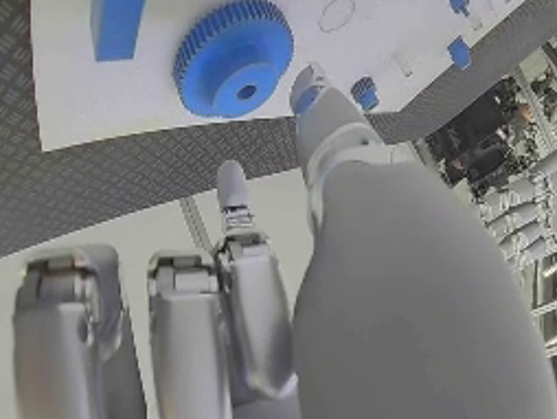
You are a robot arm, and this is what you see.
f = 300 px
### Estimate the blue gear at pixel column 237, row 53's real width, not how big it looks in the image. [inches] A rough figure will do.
2in

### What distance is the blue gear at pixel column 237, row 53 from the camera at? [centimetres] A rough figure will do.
12cm

